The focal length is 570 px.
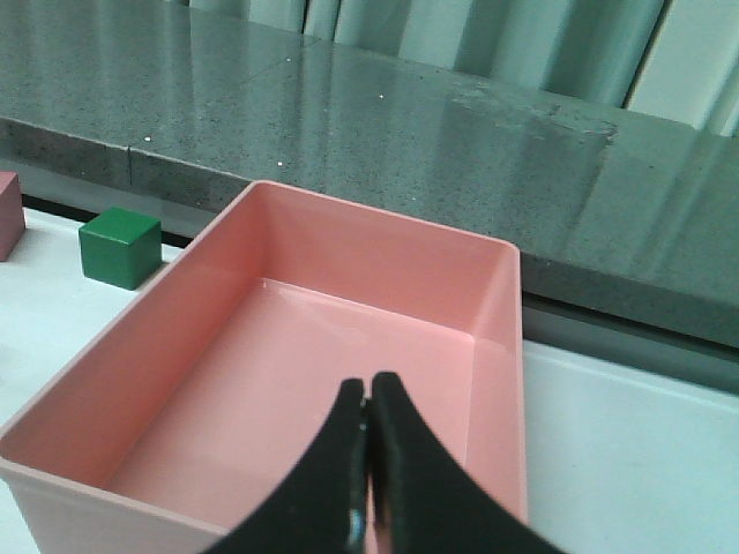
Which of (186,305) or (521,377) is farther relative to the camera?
(186,305)

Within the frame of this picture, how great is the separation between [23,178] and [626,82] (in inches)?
37.65

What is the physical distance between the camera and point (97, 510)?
0.247 meters

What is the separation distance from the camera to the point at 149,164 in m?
0.531

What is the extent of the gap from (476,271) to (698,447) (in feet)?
0.753

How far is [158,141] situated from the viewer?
55.0 cm

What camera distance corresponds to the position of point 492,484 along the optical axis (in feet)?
1.076

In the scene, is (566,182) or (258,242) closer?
(258,242)

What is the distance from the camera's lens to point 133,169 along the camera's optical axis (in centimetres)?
53.7

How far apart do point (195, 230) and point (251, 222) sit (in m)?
0.095

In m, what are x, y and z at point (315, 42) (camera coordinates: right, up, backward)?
(-0.090, 0.400, -1.031)

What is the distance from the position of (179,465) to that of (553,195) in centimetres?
46.4

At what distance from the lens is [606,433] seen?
467mm

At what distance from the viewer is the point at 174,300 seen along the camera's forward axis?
15.19 inches

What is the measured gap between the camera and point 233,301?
500 millimetres

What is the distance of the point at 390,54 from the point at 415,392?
31.70 inches

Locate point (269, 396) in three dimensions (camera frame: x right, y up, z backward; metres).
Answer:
(-0.072, -0.100, -0.428)

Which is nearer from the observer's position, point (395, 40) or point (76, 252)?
point (76, 252)

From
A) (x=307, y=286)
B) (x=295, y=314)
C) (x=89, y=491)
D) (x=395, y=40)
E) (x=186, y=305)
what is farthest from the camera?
(x=395, y=40)

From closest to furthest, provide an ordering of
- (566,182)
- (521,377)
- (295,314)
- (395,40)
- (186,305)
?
1. (521,377)
2. (186,305)
3. (295,314)
4. (566,182)
5. (395,40)

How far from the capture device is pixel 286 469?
1.241ft

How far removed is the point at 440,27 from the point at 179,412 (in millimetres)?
864

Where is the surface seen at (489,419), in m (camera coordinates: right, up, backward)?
(0.083, -0.105, -0.385)
